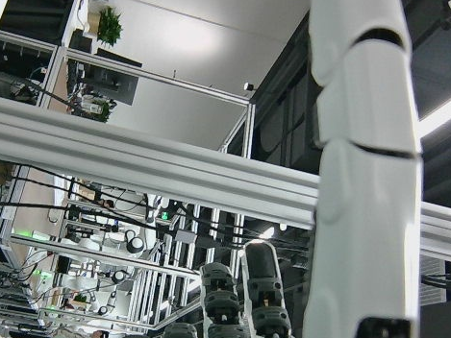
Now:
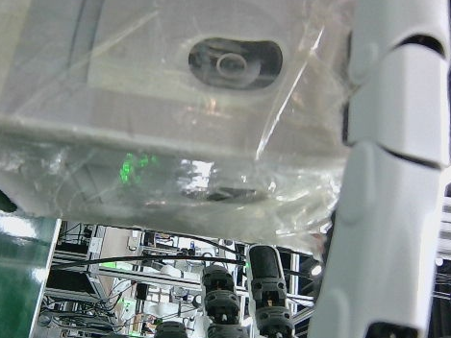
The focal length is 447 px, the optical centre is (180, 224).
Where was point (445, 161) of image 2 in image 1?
moved
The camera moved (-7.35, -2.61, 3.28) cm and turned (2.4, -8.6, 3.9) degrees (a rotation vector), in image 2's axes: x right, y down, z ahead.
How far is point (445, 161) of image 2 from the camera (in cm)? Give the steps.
Same point in image 1: it moved, so can't triangulate
Depth ≈ 8.9 cm
